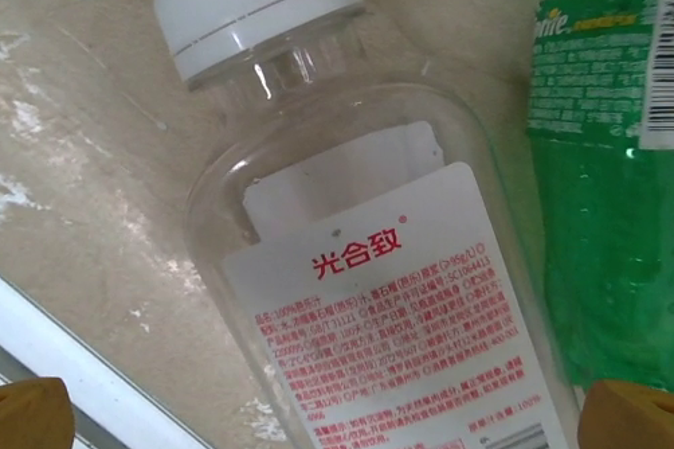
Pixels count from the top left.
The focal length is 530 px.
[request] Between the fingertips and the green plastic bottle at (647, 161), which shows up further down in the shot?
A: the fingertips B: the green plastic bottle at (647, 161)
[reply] A
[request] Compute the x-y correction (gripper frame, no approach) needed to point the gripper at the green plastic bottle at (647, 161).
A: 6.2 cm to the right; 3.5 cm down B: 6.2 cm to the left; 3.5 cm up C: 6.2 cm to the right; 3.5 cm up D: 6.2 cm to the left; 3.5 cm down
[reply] C
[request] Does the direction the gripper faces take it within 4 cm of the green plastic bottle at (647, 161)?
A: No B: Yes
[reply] A
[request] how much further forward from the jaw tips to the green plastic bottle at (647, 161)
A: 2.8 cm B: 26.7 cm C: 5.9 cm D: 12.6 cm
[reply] A
